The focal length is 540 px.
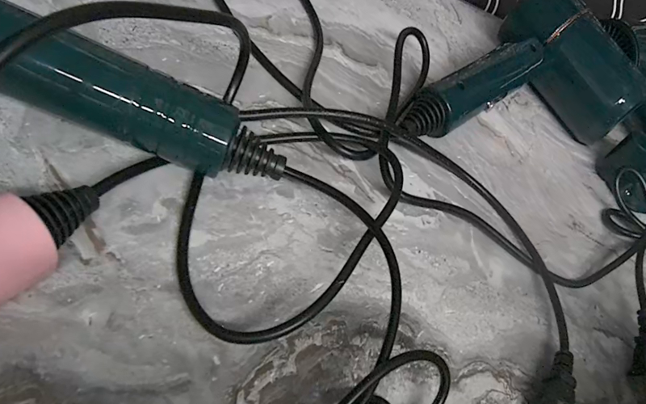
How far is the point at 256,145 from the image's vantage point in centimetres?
26.4

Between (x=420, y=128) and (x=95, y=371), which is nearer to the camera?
(x=95, y=371)

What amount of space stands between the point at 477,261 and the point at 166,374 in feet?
0.61

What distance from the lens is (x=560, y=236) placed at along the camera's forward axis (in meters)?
0.36

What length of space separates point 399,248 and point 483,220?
0.07 m

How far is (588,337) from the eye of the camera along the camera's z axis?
31.8 centimetres

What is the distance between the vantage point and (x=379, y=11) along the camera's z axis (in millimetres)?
426

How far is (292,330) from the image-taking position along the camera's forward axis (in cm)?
23.3

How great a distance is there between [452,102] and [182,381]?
226 millimetres

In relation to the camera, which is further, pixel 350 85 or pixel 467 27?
pixel 467 27

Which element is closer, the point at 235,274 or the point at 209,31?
the point at 235,274

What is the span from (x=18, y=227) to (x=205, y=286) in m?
0.07

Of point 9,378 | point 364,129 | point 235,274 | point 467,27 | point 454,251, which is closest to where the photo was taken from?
point 9,378

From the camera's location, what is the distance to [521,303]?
0.31 metres

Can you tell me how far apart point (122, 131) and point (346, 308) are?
12.4 centimetres

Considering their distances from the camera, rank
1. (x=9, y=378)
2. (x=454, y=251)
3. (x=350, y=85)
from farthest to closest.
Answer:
1. (x=350, y=85)
2. (x=454, y=251)
3. (x=9, y=378)

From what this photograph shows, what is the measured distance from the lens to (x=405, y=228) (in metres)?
0.32

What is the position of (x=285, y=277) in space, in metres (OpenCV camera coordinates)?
(-0.016, 0.035, 0.267)

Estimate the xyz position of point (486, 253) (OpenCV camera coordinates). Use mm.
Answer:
(103, 30, 326)

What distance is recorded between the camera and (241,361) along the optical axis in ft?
0.78

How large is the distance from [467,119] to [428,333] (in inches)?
5.97

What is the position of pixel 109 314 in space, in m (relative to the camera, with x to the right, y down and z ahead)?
(-0.084, 0.044, 0.230)

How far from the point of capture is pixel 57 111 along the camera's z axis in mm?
246
